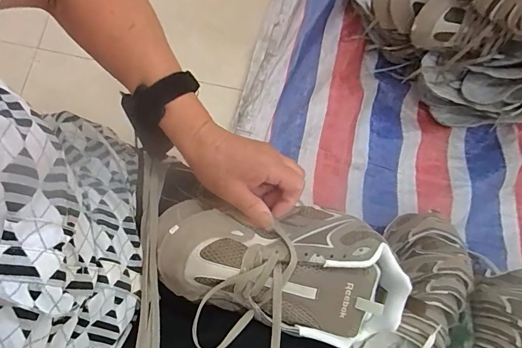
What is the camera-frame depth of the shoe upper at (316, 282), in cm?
38.5
